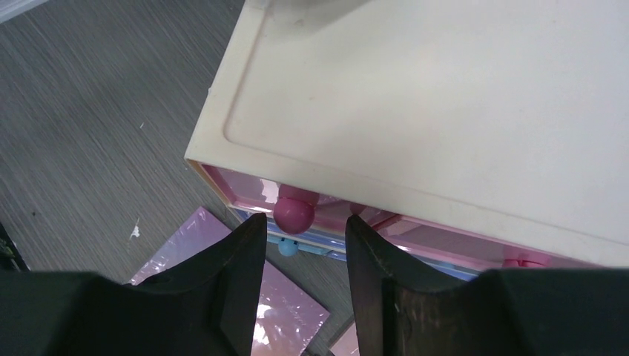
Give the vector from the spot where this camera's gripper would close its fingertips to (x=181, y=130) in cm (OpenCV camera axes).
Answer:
(-14.4, -7.6, 21.5)

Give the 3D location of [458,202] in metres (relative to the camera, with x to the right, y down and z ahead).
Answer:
(0.054, 0.007, 0.117)

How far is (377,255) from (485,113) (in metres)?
0.077

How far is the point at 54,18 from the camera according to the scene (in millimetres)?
394

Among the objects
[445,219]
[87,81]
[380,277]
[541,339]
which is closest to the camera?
[541,339]

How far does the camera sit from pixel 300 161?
11.8 centimetres

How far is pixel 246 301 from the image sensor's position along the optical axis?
101mm

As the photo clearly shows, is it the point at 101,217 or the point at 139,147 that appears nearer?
the point at 101,217

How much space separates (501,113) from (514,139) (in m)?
0.012

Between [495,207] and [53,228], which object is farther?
[53,228]

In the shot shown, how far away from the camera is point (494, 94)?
5.06 inches

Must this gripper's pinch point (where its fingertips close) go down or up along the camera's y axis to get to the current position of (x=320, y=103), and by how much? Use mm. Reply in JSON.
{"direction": "up", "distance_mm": 48}

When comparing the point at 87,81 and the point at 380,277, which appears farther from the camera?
the point at 87,81

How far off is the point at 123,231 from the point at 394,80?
31.7 cm

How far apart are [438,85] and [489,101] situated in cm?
2.1

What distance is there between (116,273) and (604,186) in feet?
1.229

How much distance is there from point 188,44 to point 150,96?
8.2cm

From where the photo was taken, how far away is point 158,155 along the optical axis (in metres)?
0.355

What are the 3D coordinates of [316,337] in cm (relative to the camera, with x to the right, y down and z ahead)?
(0.6, 15.3, 31.5)

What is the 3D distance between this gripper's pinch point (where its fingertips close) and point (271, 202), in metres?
0.017

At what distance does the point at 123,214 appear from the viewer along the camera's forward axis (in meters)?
0.334

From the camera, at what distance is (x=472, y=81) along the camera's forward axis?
0.425 feet

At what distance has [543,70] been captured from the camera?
0.133 meters

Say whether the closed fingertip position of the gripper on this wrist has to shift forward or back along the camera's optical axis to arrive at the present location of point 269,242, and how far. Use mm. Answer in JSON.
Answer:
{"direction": "forward", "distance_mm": 184}

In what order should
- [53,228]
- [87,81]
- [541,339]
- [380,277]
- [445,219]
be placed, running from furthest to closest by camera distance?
[87,81] > [53,228] > [445,219] > [380,277] > [541,339]

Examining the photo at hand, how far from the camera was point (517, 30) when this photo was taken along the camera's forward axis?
0.138m

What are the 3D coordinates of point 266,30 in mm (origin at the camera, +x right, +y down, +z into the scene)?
(-18, -62, 130)
